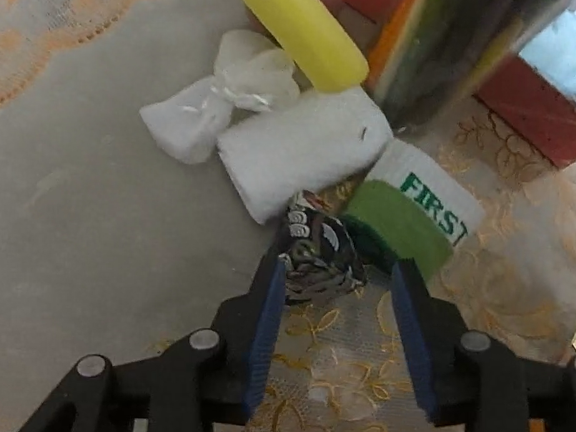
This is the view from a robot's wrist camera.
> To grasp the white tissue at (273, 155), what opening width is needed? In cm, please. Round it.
4
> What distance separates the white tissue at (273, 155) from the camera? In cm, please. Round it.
16
